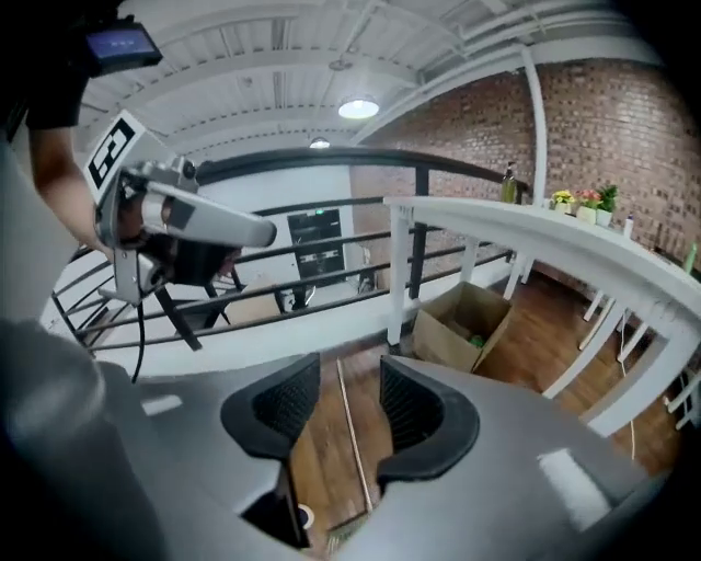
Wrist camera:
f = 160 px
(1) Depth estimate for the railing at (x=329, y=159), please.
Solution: 56 cm
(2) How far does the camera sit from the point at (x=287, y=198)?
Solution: 478 cm
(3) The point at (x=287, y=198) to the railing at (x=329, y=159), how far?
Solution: 506 cm
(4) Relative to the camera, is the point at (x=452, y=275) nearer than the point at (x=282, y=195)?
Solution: Yes
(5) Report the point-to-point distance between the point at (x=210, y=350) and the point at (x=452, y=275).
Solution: 174 cm
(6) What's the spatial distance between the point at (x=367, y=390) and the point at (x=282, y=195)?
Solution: 553 cm
